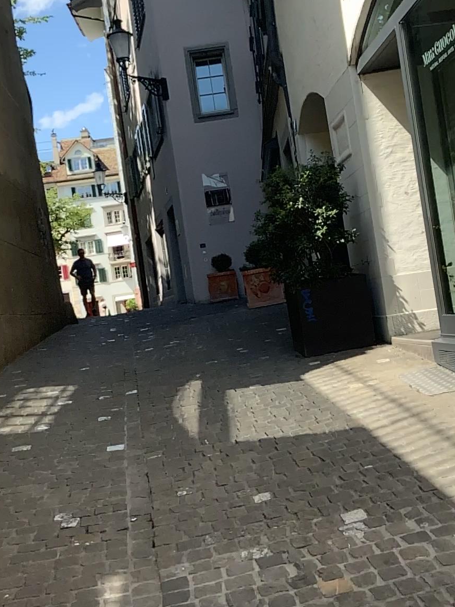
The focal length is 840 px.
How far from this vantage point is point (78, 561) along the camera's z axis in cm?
342

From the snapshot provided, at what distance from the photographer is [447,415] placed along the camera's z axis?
450 centimetres

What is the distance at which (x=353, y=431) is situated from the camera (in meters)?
4.47

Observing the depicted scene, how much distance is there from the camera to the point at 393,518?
3314 millimetres

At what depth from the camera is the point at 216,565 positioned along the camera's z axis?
3.20 meters

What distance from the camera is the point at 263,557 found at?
3.19 m

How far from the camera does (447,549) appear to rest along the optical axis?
9.76ft

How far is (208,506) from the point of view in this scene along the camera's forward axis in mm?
3828

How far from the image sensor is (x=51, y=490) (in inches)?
170
